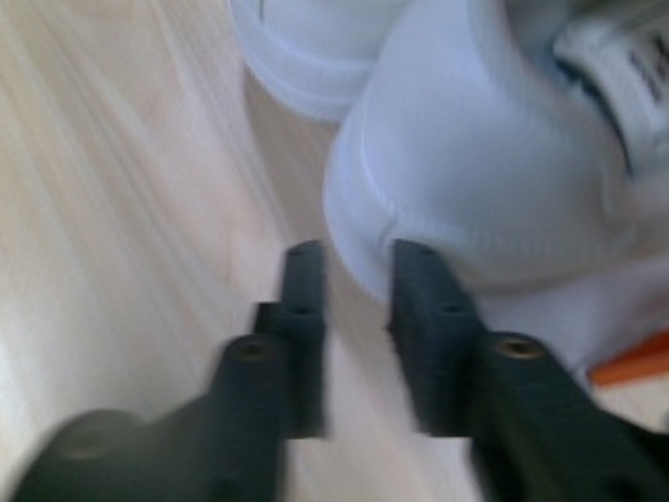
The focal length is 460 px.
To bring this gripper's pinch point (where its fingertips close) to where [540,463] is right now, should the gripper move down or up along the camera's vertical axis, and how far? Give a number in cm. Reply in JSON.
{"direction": "down", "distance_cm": 1.8}

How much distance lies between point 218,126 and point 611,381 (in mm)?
183

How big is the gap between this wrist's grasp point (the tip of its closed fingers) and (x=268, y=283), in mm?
77

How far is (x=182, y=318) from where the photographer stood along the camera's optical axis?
0.580 ft

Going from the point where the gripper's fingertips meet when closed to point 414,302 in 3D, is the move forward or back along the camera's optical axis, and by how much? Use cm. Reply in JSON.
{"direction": "back", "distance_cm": 2.9}

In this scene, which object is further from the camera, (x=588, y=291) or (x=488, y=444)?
(x=588, y=291)

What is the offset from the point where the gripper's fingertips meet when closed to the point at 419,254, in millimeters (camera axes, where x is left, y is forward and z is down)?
(-13, -15, -6)

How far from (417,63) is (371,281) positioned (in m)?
0.07

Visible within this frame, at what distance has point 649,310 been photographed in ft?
0.60

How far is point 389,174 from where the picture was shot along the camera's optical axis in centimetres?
10.1

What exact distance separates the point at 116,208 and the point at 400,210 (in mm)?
134

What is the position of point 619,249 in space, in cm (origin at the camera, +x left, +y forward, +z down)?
(-6.8, 11.1, 0.0)

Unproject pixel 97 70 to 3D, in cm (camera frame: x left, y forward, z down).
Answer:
(10.7, 19.9, -8.2)

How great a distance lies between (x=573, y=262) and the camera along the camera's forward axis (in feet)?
0.38

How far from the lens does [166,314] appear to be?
0.579ft

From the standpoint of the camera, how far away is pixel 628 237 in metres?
0.11

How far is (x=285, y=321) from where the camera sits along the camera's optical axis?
0.08m

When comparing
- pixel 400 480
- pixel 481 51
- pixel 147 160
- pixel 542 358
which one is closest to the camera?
pixel 542 358

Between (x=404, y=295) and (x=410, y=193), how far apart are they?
0.02 meters

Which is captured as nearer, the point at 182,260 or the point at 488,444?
the point at 488,444

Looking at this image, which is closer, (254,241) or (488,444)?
(488,444)

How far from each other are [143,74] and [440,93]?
6.02 inches

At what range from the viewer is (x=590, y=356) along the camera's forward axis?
17.5 centimetres

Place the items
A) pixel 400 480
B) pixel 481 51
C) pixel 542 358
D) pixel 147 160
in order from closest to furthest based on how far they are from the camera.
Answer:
pixel 542 358
pixel 481 51
pixel 400 480
pixel 147 160

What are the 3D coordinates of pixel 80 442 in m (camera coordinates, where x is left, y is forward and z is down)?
(0.032, 0.056, 0.024)

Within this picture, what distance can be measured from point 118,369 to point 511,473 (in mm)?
152

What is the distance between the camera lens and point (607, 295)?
18.2 cm
